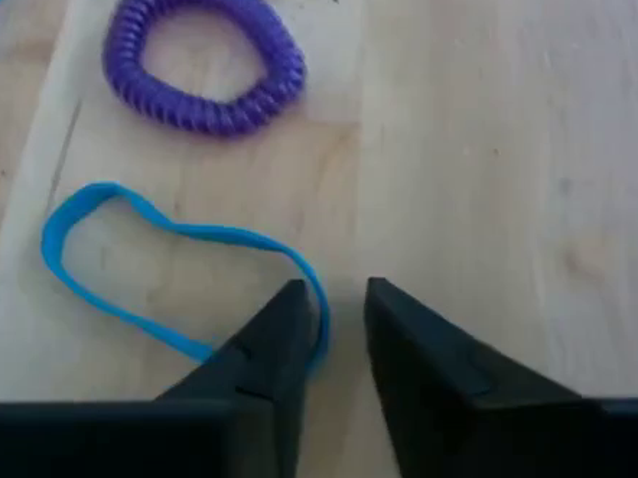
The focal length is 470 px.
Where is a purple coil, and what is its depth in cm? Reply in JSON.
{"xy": [204, 64], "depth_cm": 12.7}
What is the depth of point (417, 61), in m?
0.126
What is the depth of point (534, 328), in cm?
10.6
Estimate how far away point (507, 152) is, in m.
0.119
